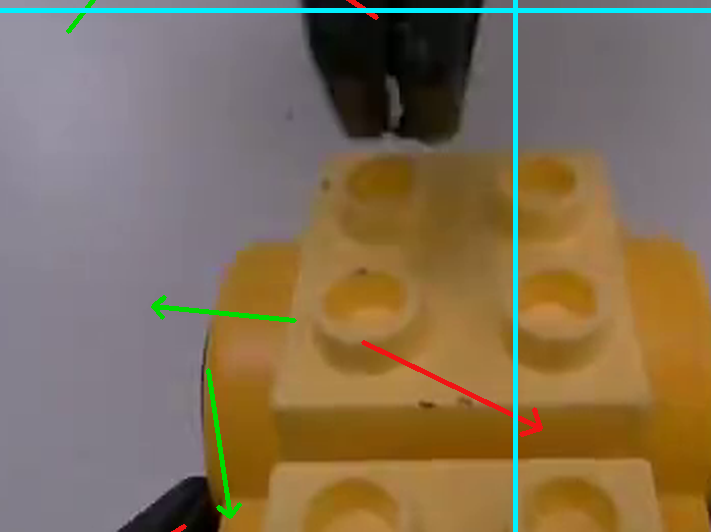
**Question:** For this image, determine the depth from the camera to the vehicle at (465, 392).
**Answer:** 7 cm

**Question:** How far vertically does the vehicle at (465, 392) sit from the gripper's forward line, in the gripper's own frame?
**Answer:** 3 cm up

